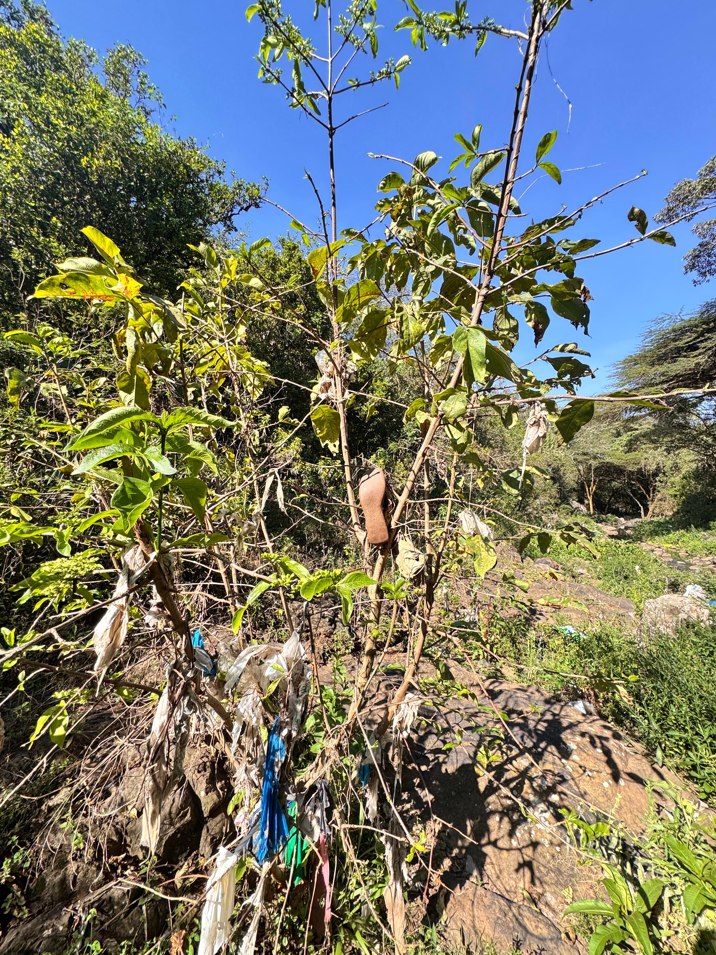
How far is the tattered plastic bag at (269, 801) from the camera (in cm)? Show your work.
Edge pixels: (279, 718), (260, 863)
Actual span ≈ 31.8 cm
Span in pixels = √((279 - 260)² + (863 - 718)²) = 146 px
Focal length ≈ 360 px
Distance from the camera = focal length × actual span / span in pixels = 360 × 31.8 / 146 = 78.4 cm
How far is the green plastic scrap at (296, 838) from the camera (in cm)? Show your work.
Edge pixels: (289, 800), (295, 885)
Actual span ≈ 21.3 cm
Span in pixels = √((295 - 289)² + (885 - 800)²) = 85 px
Distance from the camera = focal length × actual span / span in pixels = 360 × 21.3 / 85 = 90.2 cm
